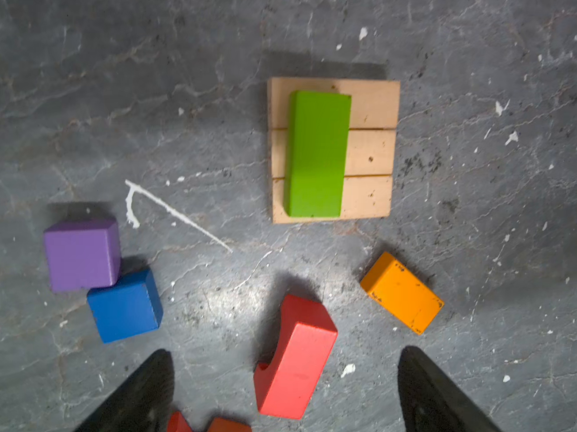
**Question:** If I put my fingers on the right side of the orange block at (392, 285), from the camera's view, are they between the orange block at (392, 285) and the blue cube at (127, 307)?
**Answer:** No.

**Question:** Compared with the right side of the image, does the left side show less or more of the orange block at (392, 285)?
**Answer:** Less.

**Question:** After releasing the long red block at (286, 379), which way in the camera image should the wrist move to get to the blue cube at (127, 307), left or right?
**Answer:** Left.

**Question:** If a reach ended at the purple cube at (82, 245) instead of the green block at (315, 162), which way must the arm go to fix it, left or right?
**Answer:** Right.

